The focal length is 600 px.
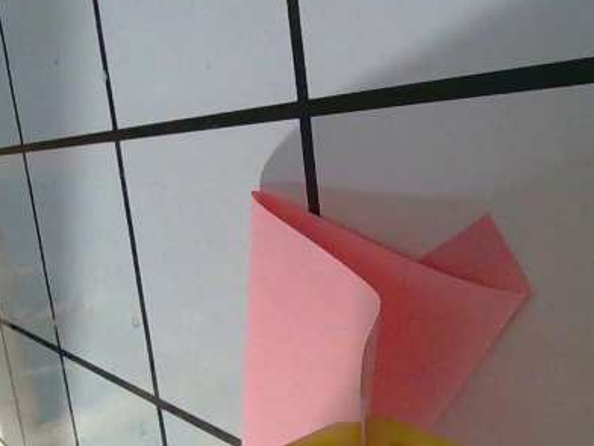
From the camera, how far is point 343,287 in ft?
0.45

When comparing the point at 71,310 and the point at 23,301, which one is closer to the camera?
the point at 71,310

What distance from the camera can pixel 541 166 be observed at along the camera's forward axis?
98 millimetres

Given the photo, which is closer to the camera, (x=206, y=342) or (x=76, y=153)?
(x=206, y=342)

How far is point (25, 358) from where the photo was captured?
35.7 cm

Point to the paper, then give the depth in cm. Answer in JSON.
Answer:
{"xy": [311, 336], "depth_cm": 15.0}

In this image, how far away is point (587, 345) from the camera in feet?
0.32

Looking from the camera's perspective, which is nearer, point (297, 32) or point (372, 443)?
point (372, 443)

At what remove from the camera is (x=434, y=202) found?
4.59 inches

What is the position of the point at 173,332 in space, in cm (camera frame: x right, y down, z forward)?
(-4.2, 3.8, 21.0)

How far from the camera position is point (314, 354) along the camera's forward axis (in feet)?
0.49

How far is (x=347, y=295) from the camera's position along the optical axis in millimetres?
137

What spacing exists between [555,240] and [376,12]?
0.06 m

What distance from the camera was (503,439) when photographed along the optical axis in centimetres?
11.3

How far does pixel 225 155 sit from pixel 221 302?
45 millimetres

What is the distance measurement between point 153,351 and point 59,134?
9.9 cm

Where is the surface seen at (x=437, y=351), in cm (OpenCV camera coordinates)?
(2.9, 2.6, 12.1)

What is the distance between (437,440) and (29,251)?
11.01 inches
